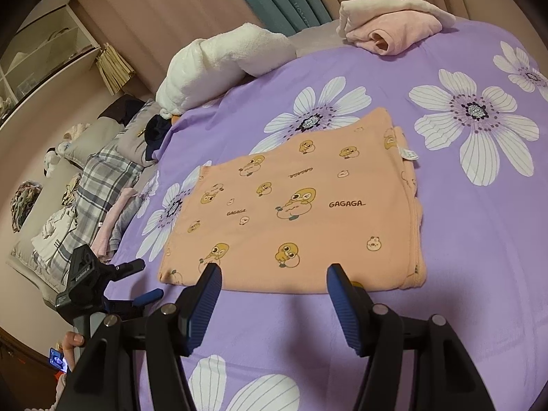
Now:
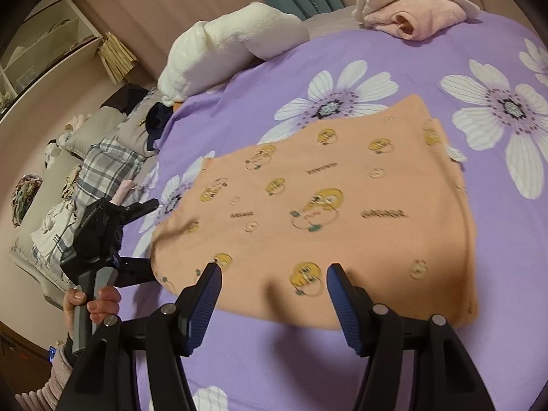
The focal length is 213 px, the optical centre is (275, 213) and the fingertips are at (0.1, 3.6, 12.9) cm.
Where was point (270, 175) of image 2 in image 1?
[259, 180]
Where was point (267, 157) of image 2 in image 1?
[257, 165]
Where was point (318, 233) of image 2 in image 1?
[296, 221]
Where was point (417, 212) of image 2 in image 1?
[372, 201]
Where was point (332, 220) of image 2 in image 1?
[307, 211]
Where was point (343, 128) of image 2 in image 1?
[320, 140]
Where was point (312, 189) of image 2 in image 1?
[293, 189]
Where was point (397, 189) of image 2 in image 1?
[358, 185]
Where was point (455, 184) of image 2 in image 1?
[403, 178]
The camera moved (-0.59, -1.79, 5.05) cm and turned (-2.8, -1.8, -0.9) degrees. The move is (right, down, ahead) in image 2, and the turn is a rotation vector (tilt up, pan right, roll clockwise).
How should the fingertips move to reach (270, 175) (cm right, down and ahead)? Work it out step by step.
Match in image 1: (259, 180)
Lens distortion: small
Without the rotation = (259, 180) rotated by (2.8, 1.8, 0.9) degrees = (266, 169)
Parallax in y = 169 − 175 = -6 px, too small to triangulate
Depth by eye ≈ 25.5 cm
Right of the camera = (x − centre x) × depth / focal length = (270 − 275) × 25.5 / 213 = -0.6 cm
Down from the camera = (y − centre y) × depth / focal length = (175 − 213) × 25.5 / 213 = -4.5 cm
From the fingertips = (right, down, depth) − fingertips = (-0.6, -4.5, 25.5) − (0.1, 3.6, 12.9) = (-0.7, -8.1, 12.6) cm
Between the fingers? no
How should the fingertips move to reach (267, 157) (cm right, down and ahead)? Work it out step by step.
Match in image 1: (257, 165)
Lens distortion: small
Without the rotation = (257, 165) rotated by (2.8, 1.8, 0.9) degrees = (264, 154)
Parallax in x = 264 − 267 = -3 px, too small to triangulate
Depth by eye ≈ 28.4 cm
Right of the camera ≈ -1.1 cm
Down from the camera ≈ -7.7 cm
From the fingertips = (right, down, depth) − fingertips = (-1.1, -7.7, 28.4) − (0.1, 3.6, 12.9) = (-1.2, -11.3, 15.5) cm
Between the fingers? no
